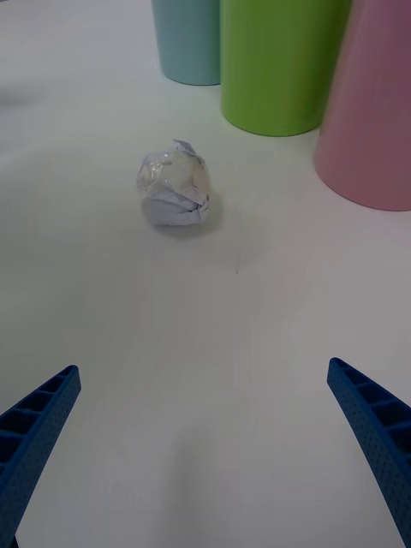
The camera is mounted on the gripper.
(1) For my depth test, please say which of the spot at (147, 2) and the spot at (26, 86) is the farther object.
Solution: spot at (147, 2)
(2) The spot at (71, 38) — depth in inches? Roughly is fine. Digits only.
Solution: 25
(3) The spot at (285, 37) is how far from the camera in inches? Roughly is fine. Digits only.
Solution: 14
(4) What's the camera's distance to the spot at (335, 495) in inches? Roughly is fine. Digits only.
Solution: 8
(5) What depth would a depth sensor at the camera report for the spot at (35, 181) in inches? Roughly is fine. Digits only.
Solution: 16
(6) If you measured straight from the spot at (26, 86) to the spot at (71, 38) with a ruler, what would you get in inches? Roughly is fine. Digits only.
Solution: 7
